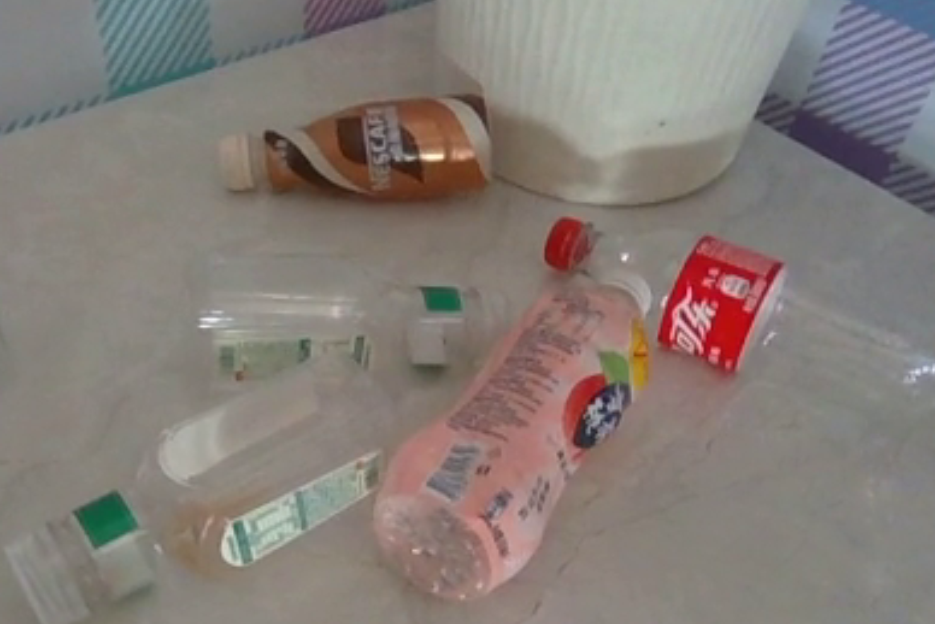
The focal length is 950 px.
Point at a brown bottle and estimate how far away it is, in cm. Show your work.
Location: (391, 150)
Endpoints: (220, 161), (489, 144)
Span in pixels = √((489 - 220)² + (161 - 144)²) = 270 px
Real span ≈ 16.5 cm
Distance = focal length · real span / span in pixels = 950 · 16.5 / 270 = 58.1 cm
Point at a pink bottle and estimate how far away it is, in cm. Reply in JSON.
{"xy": [471, 487], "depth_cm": 37.2}
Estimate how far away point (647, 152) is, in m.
0.589
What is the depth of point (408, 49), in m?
0.743
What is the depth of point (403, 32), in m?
0.761
